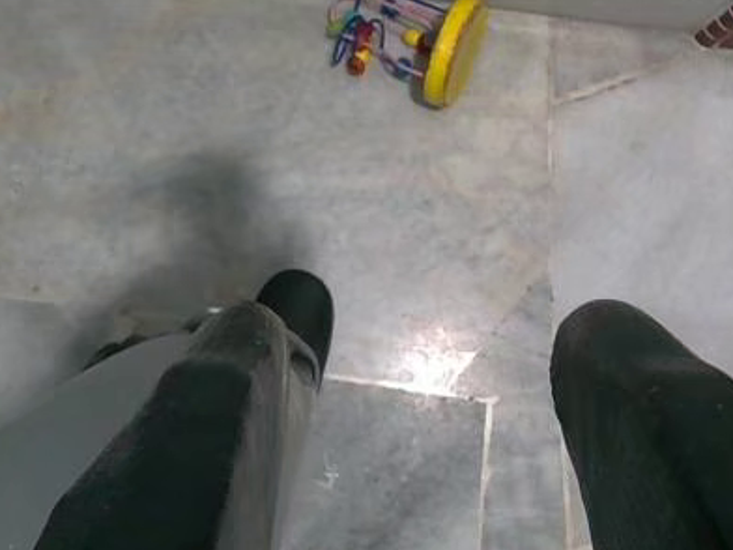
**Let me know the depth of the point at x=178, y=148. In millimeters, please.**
642 millimeters

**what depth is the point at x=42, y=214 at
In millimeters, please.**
639 millimeters

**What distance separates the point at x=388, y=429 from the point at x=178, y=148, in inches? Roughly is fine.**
12 inches

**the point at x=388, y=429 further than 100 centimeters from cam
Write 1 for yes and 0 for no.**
0

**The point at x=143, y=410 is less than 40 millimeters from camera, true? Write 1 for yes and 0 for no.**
0

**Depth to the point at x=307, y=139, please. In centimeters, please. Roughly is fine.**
64 centimeters

